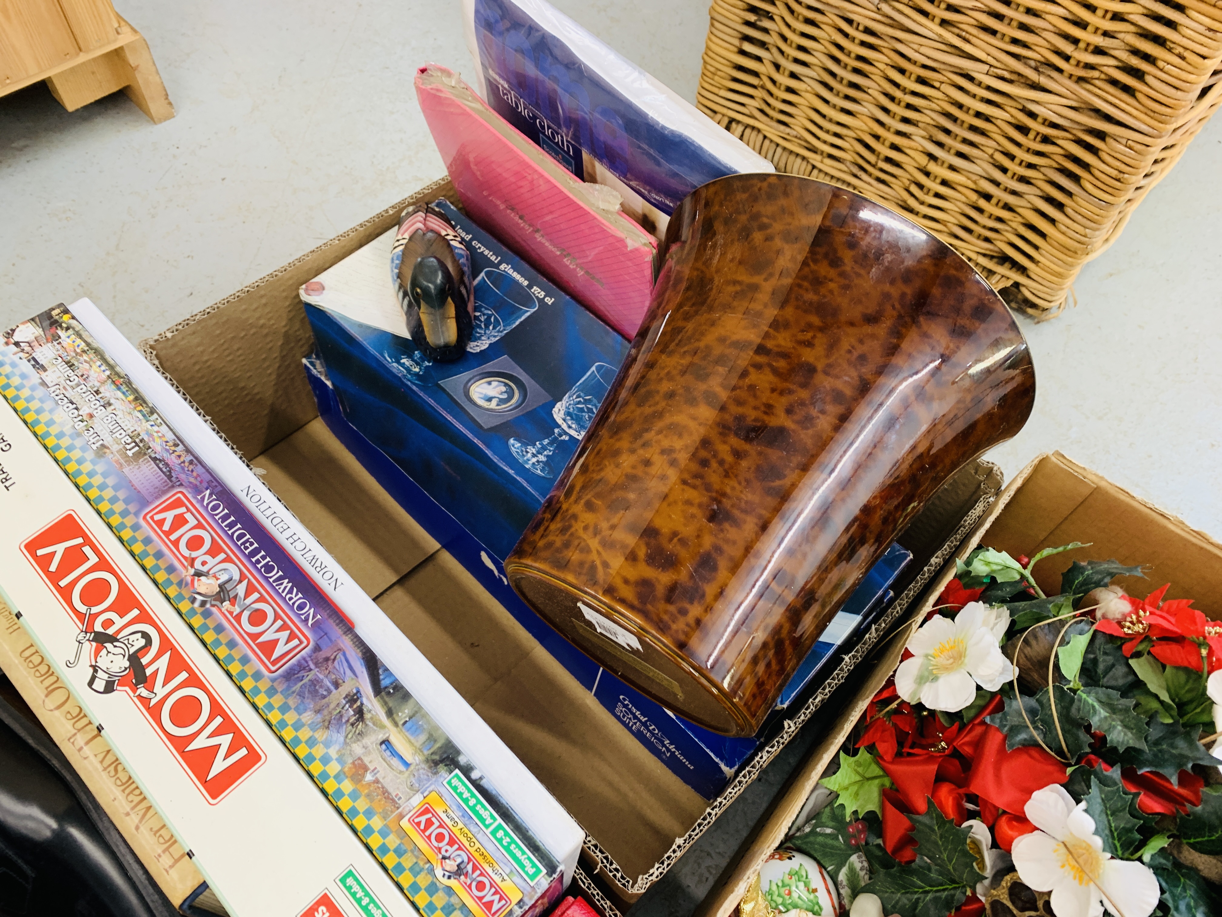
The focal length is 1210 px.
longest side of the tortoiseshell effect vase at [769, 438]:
10.4 inches
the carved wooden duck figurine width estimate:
1.9 inches
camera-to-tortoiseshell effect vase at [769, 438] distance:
23.0 inches
